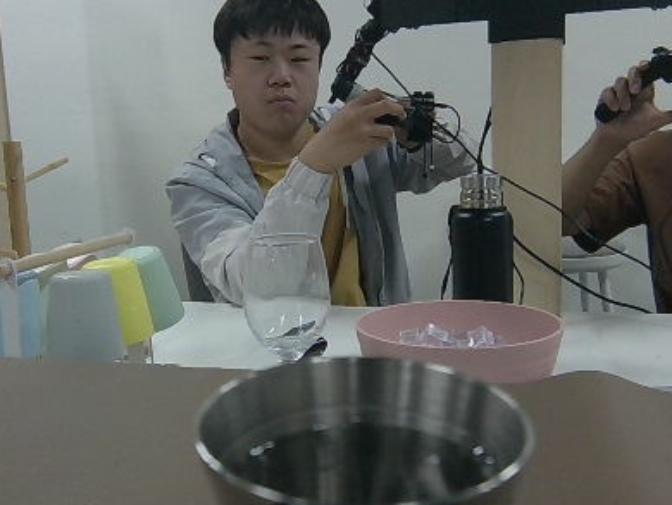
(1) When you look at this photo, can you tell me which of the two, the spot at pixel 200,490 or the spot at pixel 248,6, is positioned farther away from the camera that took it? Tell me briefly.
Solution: The more distant is the spot at pixel 248,6.
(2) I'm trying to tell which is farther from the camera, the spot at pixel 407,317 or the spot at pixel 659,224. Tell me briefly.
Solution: The spot at pixel 659,224 sits farther back.
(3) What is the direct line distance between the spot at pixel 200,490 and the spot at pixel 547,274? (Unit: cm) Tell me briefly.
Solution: That's roughly 82.0 cm.
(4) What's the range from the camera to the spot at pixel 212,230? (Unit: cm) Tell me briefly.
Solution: The spot at pixel 212,230 sits about 140.4 cm away.
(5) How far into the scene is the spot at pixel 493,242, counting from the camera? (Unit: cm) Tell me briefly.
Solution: Its depth is about 92.5 cm.
